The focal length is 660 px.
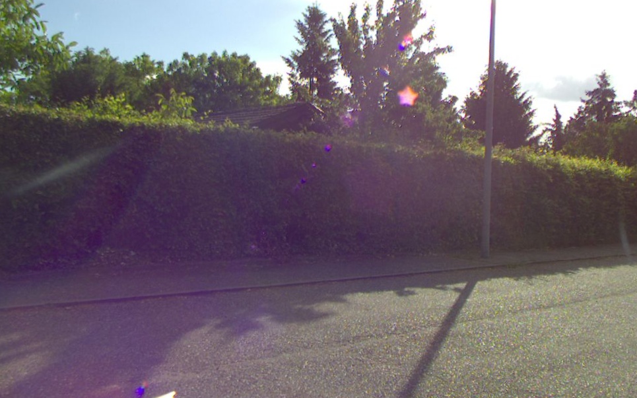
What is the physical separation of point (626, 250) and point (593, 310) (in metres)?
9.27

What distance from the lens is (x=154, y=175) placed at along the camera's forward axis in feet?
30.7

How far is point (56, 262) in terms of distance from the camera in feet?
27.4

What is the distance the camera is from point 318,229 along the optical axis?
11642mm

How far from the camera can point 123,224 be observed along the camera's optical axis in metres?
9.07

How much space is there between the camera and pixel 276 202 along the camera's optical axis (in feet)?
36.5

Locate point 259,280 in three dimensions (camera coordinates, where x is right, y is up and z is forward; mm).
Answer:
(-805, -1064, 8800)

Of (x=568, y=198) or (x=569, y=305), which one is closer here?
(x=569, y=305)

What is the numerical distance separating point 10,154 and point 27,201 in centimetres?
60

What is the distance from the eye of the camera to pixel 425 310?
7.71 meters

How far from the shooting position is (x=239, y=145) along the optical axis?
33.8 feet

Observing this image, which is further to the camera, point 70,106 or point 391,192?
point 391,192

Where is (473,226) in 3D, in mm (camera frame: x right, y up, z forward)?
(3464, -602, 15043)

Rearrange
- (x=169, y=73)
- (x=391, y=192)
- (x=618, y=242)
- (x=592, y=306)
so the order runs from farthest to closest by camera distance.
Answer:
(x=169, y=73) → (x=618, y=242) → (x=391, y=192) → (x=592, y=306)

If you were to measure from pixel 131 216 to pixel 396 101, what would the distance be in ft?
28.2

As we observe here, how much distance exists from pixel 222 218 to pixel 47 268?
2.87m

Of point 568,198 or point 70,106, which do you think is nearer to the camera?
point 70,106

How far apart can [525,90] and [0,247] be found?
181ft

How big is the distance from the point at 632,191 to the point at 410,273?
12.8 metres

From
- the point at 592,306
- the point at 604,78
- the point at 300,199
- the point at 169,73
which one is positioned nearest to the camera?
the point at 592,306

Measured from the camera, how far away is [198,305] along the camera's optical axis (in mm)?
7232

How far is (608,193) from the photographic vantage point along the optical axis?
64.2ft

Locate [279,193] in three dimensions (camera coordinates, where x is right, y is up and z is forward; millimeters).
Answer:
(-681, 97, 11215)
